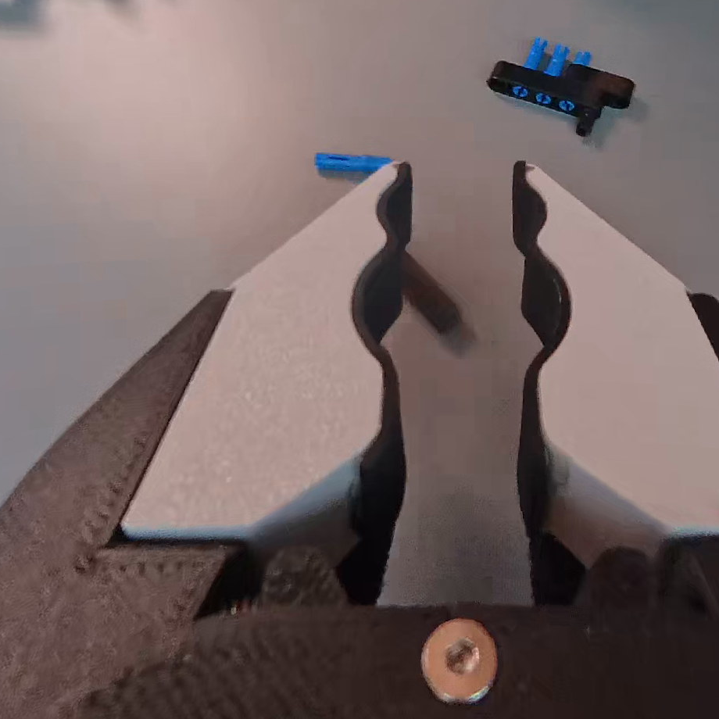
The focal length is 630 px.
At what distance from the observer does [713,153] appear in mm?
180

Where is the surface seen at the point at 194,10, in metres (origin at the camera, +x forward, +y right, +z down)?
(0.219, -0.059, -0.128)

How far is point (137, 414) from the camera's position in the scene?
0.084m

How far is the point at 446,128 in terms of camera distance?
195 millimetres

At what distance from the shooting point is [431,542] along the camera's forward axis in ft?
0.542

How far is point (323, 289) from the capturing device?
0.319 feet

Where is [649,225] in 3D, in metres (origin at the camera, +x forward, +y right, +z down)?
(0.177, 0.089, -0.042)

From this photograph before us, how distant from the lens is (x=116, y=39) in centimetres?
21.9

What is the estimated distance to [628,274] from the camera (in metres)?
0.093

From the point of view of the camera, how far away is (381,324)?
0.109 metres
